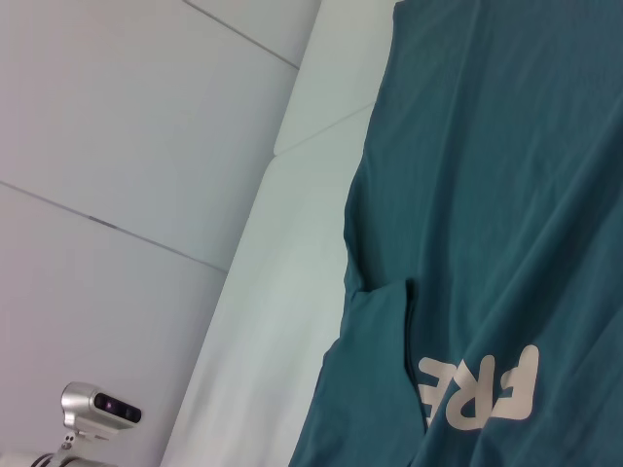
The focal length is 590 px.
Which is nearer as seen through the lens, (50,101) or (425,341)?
(425,341)

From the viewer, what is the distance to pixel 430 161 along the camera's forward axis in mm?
561

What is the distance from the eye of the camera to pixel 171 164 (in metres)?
1.013

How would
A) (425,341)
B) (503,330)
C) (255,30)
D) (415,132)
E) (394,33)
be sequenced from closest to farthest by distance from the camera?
1. (503,330)
2. (425,341)
3. (415,132)
4. (394,33)
5. (255,30)

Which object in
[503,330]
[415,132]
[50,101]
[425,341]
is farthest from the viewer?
[50,101]

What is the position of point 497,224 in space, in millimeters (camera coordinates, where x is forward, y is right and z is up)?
(448, 137, 9)

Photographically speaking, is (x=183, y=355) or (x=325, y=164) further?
(x=183, y=355)

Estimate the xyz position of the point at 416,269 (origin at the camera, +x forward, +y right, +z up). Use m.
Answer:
(0.500, 0.084, -0.029)

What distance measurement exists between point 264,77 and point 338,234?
1.685 ft

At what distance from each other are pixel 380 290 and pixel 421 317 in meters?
0.062

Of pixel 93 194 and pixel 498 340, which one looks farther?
pixel 93 194

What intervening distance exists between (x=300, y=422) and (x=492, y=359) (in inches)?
10.85

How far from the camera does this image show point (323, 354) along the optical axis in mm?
605

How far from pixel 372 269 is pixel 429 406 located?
0.178 metres

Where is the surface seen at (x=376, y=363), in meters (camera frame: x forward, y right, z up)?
(0.487, 0.049, -0.105)

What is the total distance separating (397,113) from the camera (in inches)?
25.84

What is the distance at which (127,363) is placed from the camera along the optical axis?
976 millimetres

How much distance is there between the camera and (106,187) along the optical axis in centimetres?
96.8

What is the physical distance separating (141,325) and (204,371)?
0.158 m

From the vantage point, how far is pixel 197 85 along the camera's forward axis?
1.034 meters

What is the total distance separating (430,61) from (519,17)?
0.124 m

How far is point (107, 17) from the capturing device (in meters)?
0.971

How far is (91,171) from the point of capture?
3.147ft
